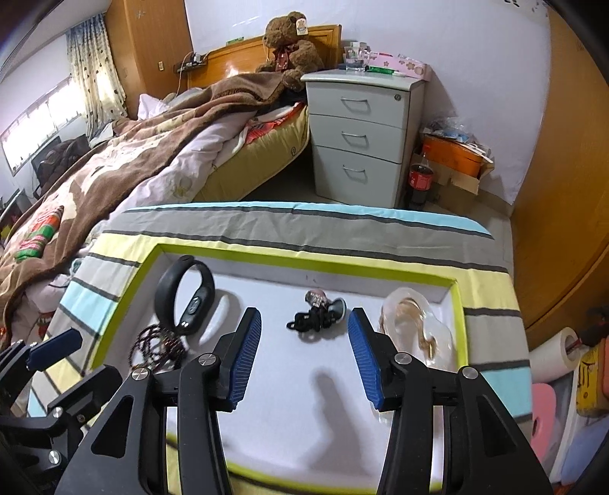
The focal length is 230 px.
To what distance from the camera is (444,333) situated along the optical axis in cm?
11.8

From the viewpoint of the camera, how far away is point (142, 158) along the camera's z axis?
65.7cm

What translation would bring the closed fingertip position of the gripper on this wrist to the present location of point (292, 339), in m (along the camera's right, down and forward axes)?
(-0.009, 0.027, 0.039)

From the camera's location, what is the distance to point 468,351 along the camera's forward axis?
0.467 ft

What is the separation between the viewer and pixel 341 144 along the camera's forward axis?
2.742 ft

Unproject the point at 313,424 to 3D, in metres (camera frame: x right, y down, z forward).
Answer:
(0.007, 0.112, 0.126)

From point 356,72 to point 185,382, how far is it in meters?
1.022

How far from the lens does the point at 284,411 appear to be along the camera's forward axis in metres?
0.133

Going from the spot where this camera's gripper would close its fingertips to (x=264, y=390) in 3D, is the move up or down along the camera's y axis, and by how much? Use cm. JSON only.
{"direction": "down", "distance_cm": 5.8}

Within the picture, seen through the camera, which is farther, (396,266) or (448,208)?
(448,208)

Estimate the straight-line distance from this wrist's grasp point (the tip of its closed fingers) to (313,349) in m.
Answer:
0.046

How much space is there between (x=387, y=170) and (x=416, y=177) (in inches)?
5.60

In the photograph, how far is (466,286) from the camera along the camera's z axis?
0.591 ft

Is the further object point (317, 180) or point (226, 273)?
point (317, 180)

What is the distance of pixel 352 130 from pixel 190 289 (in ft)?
2.622

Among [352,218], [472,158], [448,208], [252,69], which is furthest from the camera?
[252,69]

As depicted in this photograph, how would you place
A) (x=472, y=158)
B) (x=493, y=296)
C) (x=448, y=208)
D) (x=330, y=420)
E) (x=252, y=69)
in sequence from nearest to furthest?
1. (x=330, y=420)
2. (x=493, y=296)
3. (x=472, y=158)
4. (x=448, y=208)
5. (x=252, y=69)

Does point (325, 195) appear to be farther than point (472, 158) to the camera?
Yes

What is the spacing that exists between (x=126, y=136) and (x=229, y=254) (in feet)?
5.037

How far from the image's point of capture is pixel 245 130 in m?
0.733

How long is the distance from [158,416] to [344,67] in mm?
1170

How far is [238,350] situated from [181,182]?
57.5 cm

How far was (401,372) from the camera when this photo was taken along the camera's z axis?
0.069m

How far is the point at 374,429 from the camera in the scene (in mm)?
119

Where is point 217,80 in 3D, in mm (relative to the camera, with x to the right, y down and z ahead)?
(-660, -1345, 1339)

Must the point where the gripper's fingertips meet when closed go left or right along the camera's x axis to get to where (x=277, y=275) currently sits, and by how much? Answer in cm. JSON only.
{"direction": "left", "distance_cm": 2.2}

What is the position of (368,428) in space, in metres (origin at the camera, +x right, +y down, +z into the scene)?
(0.043, 0.115, 0.120)
